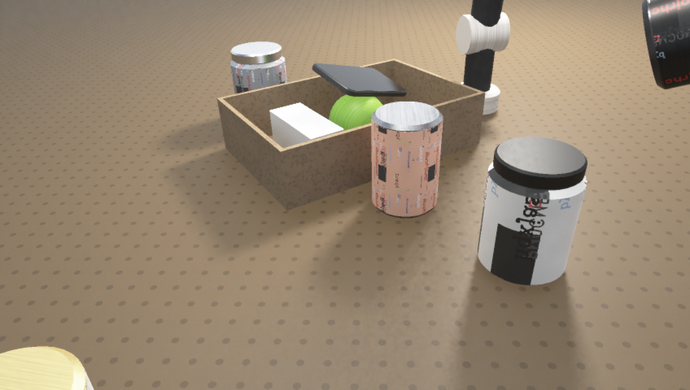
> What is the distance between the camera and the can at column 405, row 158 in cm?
50.0
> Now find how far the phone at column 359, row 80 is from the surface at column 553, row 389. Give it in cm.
44.0
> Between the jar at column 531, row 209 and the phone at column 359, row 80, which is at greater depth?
phone
